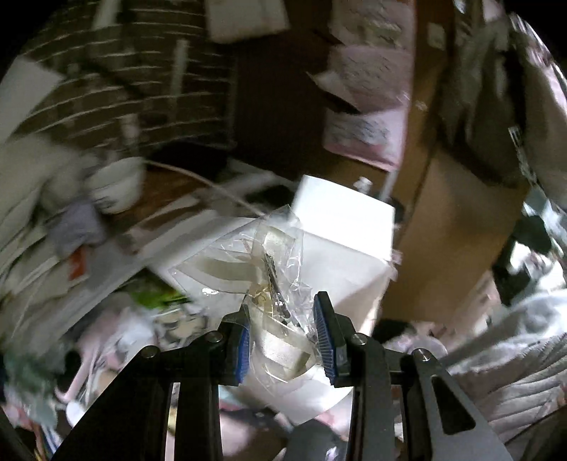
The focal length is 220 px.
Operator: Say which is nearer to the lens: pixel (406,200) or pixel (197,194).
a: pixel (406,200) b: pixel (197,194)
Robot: b
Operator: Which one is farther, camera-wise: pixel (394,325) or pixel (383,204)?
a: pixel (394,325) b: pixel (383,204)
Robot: a
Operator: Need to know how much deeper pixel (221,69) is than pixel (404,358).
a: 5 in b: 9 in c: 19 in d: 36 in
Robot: c
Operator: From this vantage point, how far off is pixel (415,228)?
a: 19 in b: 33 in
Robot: a
